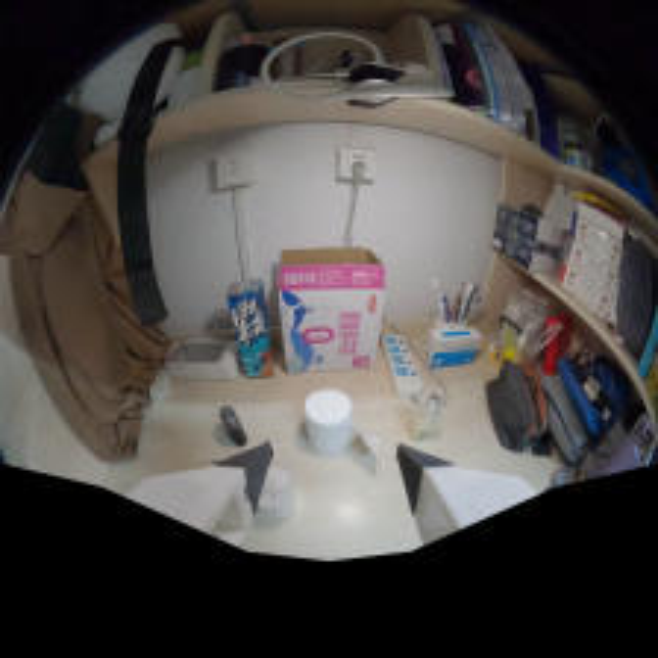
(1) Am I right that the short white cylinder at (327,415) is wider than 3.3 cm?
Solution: yes
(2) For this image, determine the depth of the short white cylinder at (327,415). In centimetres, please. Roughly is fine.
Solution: 41 cm
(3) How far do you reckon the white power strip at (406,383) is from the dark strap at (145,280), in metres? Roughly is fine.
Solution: 0.55 m
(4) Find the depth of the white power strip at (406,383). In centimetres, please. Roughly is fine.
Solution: 56 cm
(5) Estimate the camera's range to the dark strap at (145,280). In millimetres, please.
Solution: 297 mm
